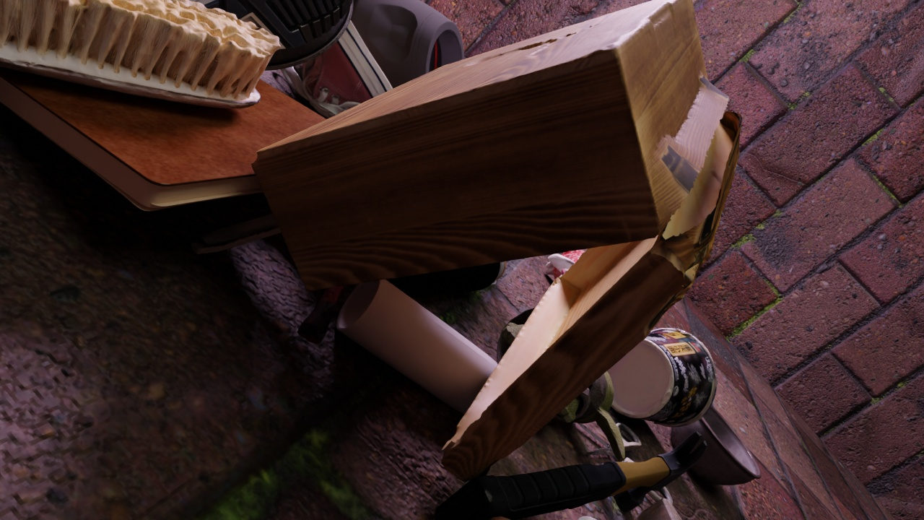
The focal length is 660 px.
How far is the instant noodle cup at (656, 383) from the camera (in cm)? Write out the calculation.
Opposite edges: (608, 373), (716, 373)
True size ≈ 14.4 cm
Size in the image = 716 - 608 = 108 px
Distance = focal length · true size / size in the image = 660 · 14.4 / 108 = 88.0 cm
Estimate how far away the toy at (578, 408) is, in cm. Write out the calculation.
Opposite edges: (499, 335), (623, 440)
True size ≈ 16.7 cm
Size in the image = √((623 - 499)² + (440 - 335)²) = 162 px
Distance = focal length · true size / size in the image = 660 · 16.7 / 162 = 68.0 cm
